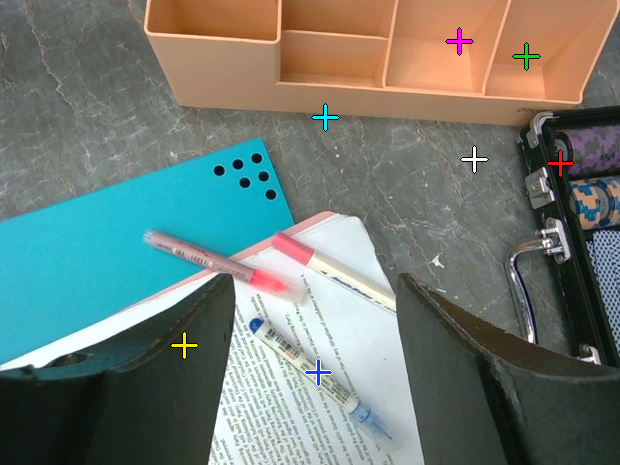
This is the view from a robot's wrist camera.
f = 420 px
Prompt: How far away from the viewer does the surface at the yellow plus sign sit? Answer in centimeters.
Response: Roughly 9.4 centimetres from the viewpoint.

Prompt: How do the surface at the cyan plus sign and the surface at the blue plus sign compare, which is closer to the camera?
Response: Pretty sure it's the surface at the blue plus sign.

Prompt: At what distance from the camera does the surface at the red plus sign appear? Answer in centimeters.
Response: Roughly 31.7 centimetres from the viewpoint.

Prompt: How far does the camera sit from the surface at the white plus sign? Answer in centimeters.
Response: Maybe 35.5 centimetres.

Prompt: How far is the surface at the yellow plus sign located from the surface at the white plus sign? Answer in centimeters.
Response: Roughly 32.4 centimetres.

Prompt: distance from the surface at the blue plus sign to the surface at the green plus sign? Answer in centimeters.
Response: Close to 32.2 centimetres.

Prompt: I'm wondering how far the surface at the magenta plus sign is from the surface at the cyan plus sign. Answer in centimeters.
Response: Looks like 12.7 centimetres.

